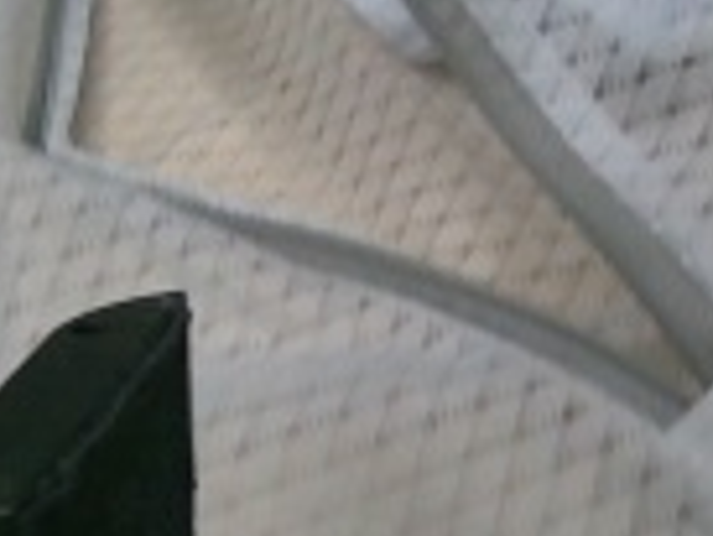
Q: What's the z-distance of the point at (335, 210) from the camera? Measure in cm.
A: 19
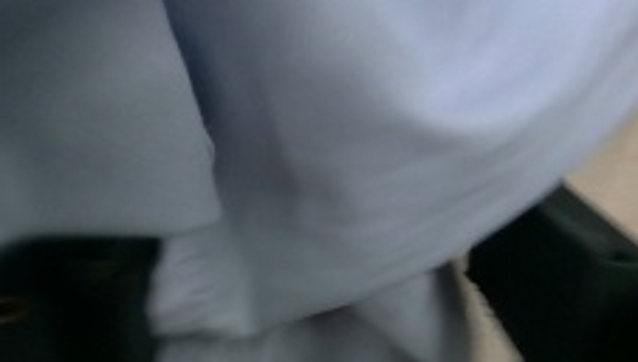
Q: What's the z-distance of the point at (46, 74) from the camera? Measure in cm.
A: 6
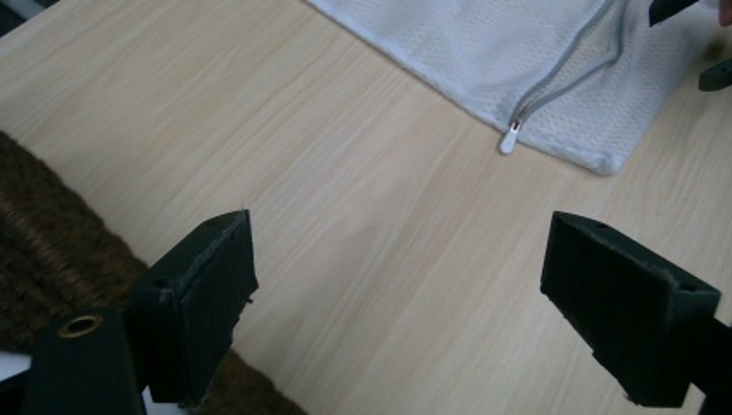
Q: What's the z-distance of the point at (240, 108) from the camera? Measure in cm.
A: 31
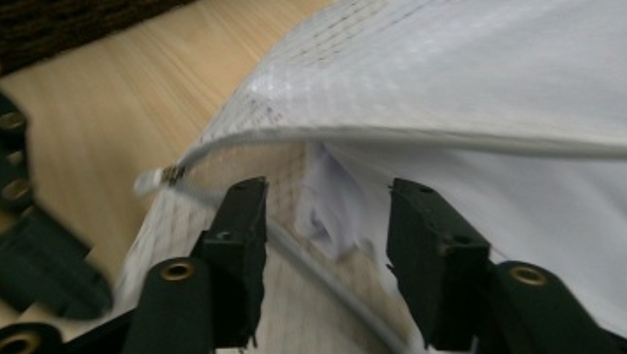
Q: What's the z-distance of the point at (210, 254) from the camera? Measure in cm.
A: 7
